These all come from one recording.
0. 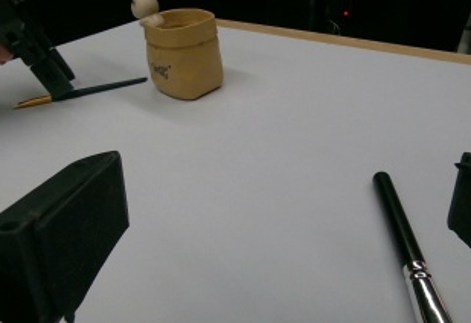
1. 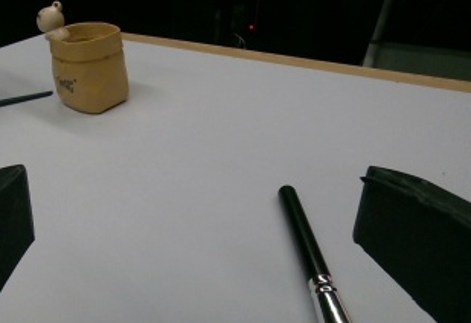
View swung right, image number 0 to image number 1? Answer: Yes.
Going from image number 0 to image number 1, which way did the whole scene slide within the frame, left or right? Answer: Left.
